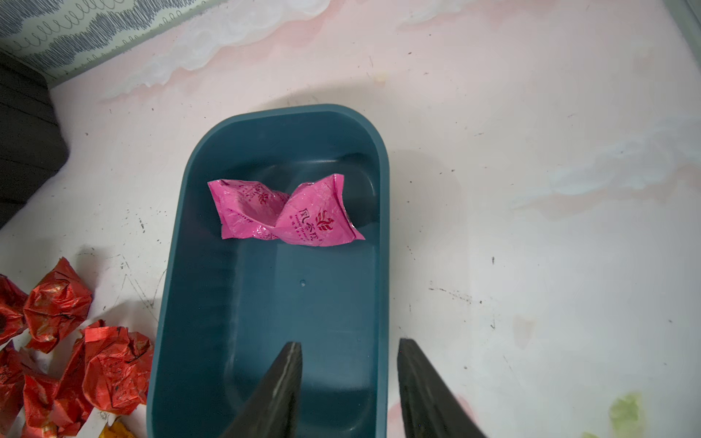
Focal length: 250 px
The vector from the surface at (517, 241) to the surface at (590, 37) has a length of 17.5 cm.
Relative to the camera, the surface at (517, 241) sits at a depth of 19.3 cm.
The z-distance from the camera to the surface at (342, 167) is 24.1 cm.
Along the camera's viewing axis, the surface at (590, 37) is 20.6 cm out.
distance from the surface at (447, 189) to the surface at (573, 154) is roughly 9.6 cm
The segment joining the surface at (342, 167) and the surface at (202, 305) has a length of 17.3 cm.
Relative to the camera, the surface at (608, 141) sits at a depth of 18.9 cm.
